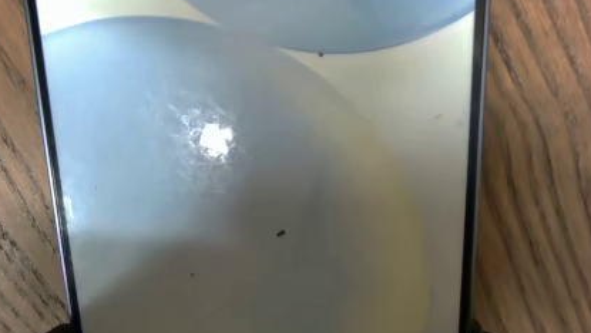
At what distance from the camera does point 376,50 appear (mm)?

75 mm

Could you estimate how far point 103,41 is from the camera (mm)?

76 mm

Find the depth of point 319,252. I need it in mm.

81 mm

